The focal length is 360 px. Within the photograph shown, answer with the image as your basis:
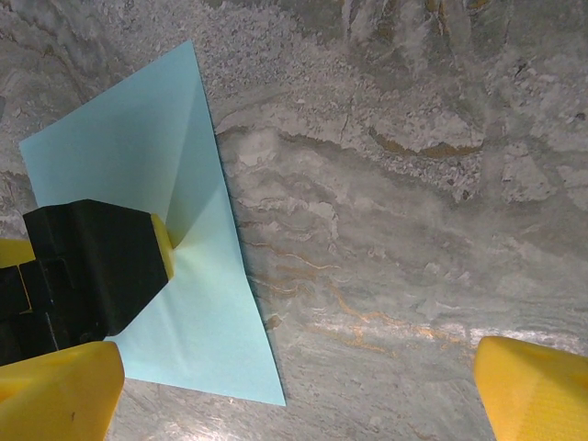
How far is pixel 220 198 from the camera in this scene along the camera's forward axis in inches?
7.35

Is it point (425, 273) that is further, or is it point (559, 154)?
point (425, 273)

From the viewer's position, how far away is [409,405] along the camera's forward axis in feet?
0.52

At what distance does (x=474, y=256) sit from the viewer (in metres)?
0.13

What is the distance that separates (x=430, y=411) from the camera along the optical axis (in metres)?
0.15

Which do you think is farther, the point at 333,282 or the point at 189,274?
the point at 189,274

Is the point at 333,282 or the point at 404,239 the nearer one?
the point at 404,239

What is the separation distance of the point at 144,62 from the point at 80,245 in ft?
0.34

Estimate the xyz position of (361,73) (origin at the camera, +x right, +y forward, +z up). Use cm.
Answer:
(2.5, 13.6, 5.6)

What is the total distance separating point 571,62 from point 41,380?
0.16m

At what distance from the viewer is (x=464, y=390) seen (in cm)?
14.3

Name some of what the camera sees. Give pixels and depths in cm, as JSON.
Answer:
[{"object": "sheet", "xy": [197, 304], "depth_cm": 21.5}]

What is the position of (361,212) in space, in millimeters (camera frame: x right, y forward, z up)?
(27, 149, 3)

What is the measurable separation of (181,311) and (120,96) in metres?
0.13

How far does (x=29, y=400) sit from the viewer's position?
0.212 feet

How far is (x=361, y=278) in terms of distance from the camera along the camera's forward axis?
155 mm

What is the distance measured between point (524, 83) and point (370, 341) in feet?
0.38

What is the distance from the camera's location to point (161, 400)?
26.0cm
